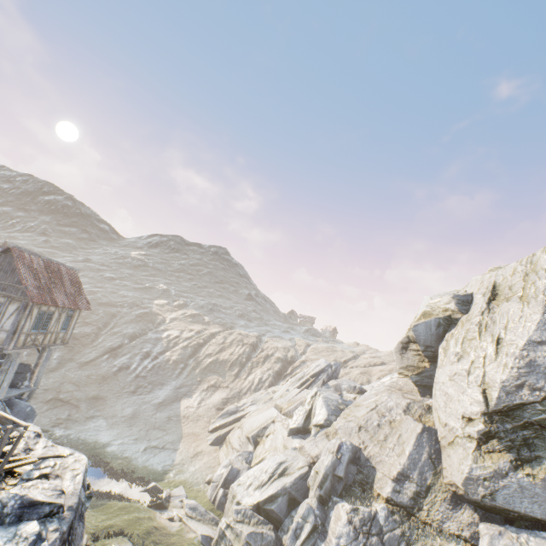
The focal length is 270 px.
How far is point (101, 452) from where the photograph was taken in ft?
83.8

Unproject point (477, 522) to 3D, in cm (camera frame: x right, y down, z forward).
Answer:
(1013, 1237, 1353)

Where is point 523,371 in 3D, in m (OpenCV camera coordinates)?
(12.08, 4.75, 13.17)

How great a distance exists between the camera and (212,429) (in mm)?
31812

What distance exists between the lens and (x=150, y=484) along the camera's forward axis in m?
22.5

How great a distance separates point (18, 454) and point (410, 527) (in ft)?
59.8

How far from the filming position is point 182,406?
3594 centimetres

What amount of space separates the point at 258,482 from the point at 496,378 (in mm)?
17059

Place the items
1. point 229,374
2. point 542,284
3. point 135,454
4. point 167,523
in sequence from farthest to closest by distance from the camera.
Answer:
point 229,374 → point 135,454 → point 167,523 → point 542,284

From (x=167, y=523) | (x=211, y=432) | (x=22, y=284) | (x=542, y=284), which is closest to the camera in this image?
(x=542, y=284)

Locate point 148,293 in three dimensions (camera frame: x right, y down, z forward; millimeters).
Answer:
(-33478, 5370, 73125)

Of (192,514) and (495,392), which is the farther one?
(192,514)

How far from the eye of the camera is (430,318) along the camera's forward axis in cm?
2319

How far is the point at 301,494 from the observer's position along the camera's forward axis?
18.7 meters

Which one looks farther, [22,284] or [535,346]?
[22,284]

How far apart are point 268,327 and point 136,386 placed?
45.4 meters

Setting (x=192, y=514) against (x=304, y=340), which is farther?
(x=304, y=340)

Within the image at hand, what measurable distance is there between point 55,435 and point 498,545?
111ft

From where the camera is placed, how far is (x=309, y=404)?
87.6 feet

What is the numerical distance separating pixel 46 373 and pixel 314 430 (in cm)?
3389

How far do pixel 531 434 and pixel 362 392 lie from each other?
1618 centimetres

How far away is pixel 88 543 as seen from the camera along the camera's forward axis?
14102 millimetres

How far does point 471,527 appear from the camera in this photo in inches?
530
